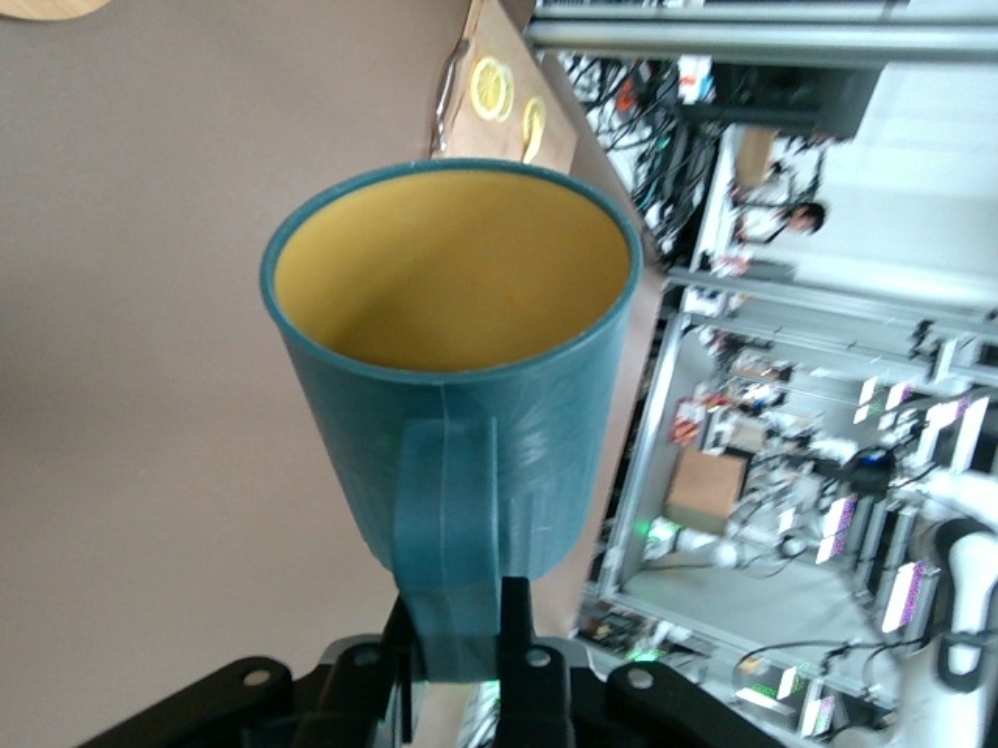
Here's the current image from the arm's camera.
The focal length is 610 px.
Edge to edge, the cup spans 0.07 m.
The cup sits 0.17 m from the camera.
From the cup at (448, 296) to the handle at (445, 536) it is 0.09 m.
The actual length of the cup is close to 0.11 m.
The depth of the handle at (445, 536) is 0.10 m.
